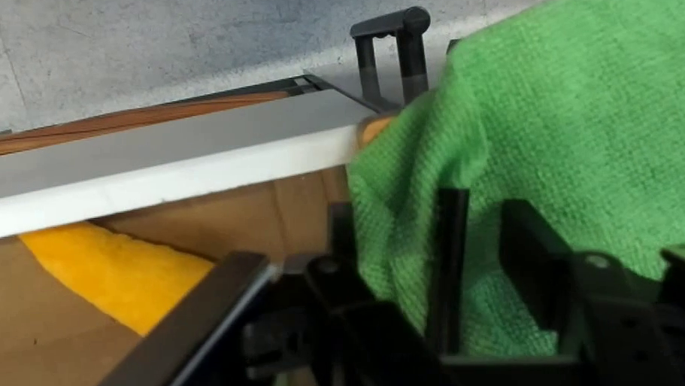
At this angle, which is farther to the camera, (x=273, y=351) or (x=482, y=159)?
(x=482, y=159)

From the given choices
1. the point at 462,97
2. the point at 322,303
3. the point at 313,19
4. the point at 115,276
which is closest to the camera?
the point at 322,303

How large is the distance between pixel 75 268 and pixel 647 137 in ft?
0.728

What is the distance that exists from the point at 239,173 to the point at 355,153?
40 millimetres

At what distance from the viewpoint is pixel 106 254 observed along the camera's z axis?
238 millimetres

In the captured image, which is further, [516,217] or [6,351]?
[6,351]

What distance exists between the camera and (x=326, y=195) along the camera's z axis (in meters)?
0.254

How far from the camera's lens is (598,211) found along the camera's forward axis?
16.2cm

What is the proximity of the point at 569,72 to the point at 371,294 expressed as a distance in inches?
3.61

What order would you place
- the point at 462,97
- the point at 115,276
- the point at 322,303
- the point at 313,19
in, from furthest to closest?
1. the point at 313,19
2. the point at 115,276
3. the point at 462,97
4. the point at 322,303

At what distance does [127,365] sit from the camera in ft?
0.305

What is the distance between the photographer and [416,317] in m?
0.164

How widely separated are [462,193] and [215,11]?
642mm

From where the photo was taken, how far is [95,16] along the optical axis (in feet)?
2.297

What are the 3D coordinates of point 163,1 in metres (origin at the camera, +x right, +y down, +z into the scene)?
(-0.231, -0.246, 0.705)

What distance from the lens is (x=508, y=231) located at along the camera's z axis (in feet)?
0.540

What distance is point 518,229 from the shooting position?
6.17 inches

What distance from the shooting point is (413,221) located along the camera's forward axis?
0.516ft

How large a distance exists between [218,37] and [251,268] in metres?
0.659

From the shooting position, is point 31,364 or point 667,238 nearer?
point 667,238

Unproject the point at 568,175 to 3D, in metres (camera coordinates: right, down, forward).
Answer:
(0.065, -0.005, 0.159)

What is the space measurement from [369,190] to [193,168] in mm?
63

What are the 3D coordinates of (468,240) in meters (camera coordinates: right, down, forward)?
(0.038, 0.014, 0.168)
